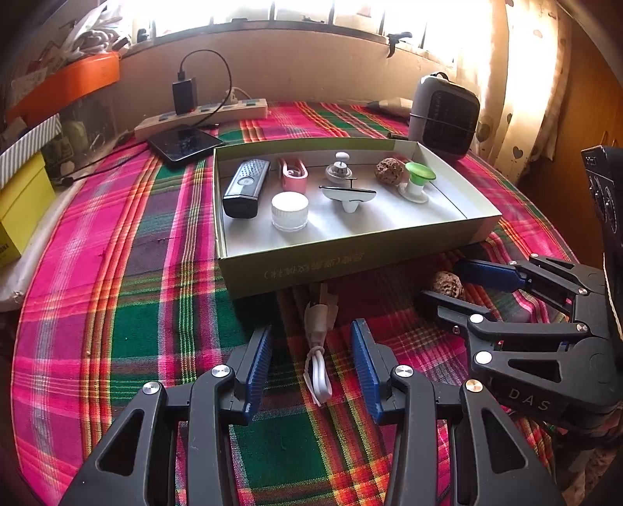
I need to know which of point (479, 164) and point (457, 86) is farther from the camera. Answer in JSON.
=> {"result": "point (479, 164)"}
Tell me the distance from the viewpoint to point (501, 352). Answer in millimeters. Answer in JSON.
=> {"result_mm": 71}
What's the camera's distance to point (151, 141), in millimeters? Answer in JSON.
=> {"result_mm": 276}
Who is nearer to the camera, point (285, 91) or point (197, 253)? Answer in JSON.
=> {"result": "point (197, 253)"}
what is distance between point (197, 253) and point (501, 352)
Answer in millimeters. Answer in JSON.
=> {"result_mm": 187}
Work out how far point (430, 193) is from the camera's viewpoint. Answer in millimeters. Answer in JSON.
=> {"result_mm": 238}
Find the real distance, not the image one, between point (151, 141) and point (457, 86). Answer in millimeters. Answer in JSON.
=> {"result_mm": 479}
